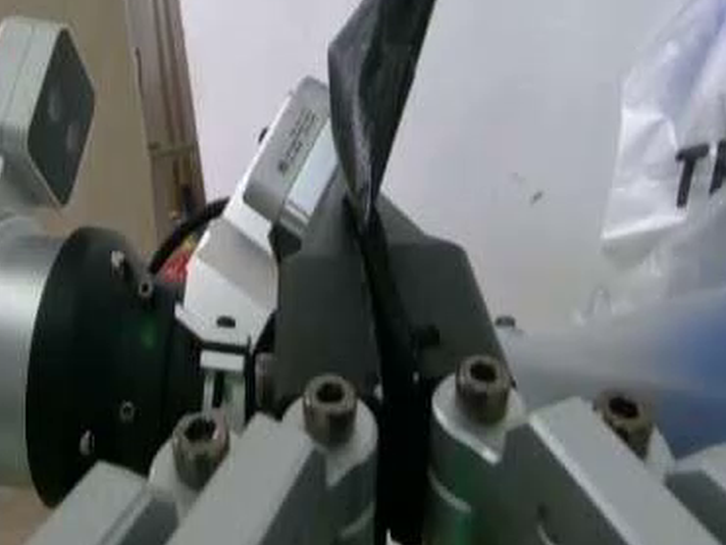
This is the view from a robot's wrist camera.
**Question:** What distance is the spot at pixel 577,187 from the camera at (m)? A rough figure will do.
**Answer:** 0.47 meters

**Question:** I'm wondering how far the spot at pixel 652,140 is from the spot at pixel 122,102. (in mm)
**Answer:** 1851 millimeters

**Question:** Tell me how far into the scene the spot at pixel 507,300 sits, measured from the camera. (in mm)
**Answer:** 530 millimeters

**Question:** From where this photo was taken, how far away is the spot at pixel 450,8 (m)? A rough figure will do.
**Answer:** 0.53 meters

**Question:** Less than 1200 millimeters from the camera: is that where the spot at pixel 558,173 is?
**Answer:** yes

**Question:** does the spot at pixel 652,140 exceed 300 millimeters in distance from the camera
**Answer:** yes

